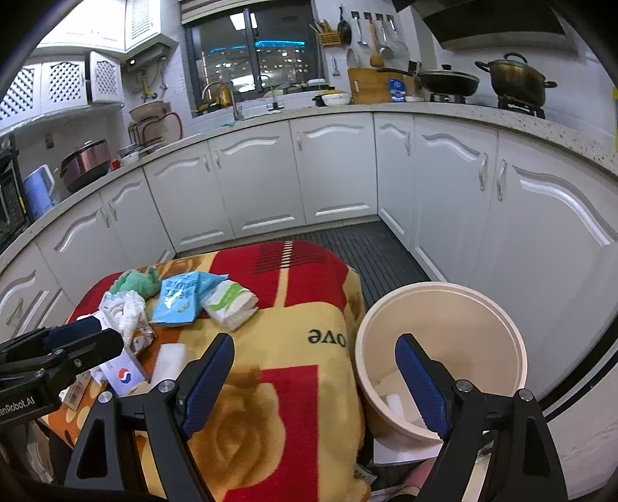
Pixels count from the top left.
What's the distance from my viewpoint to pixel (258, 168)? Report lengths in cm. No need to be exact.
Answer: 121
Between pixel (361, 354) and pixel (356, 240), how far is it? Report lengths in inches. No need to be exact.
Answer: 44
